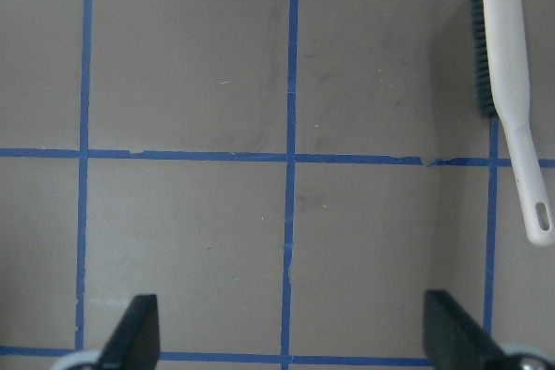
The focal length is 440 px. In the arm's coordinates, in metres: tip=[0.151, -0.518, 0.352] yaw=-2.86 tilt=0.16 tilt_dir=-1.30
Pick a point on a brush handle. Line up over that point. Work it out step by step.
Brush handle: pixel (537, 212)
Spot straight below the gripper: (269, 211)
Gap right in the image ≈ 0.263 m
Gap up in the image ≈ 0.001 m
Image right, in the arm's axes = (cos(yaw), sin(yaw)) = (cos(-2.86), sin(-2.86)) = (-0.961, -0.278)
Image up, in the arm's axes = (-sin(yaw), cos(yaw)) = (0.278, -0.961)
Move = gap right × image right + gap up × image up = 0.263 × (-0.961, -0.278) + 0.001 × (0.278, -0.961) = (-0.252, -0.074) m
New position = tip + move = (0.151, -0.518) + (-0.252, -0.074) = (-0.101, -0.592) m
Length of the move = √((-0.252)² + (-0.074)²) = 0.263 m
Lined up already (within 0.02 m)? 0.263 ≥ 0.02, so no
